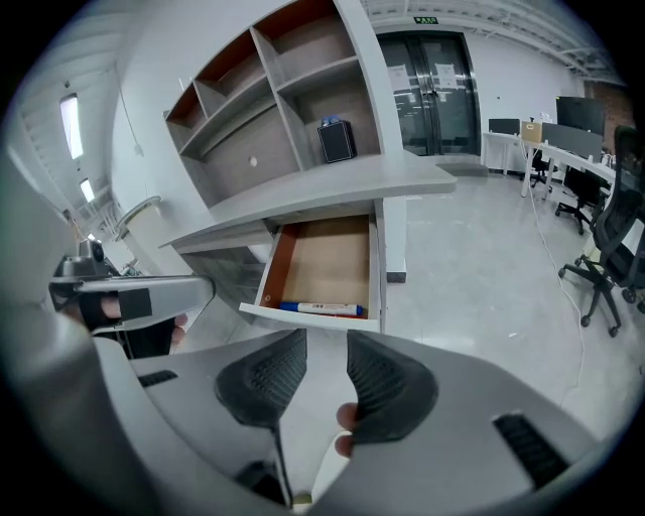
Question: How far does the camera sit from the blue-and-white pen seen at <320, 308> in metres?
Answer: 0.235 m

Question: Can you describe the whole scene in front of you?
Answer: I'm looking through a wide-angle lens at a desk unit with shelves above it and an open drawer holding a blue-and-white marker. My two dark gripper fingers are at the bottom of the view. Behind the unit is an office-like room with dark double doors, white desks, monitors and black chairs.

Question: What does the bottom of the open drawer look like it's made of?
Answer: It looks like it's made of light brown wood or a wood-like board.

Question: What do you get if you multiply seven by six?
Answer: Forty-two

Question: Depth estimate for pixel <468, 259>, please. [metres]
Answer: 0.807 m

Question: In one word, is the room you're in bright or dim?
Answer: Bright

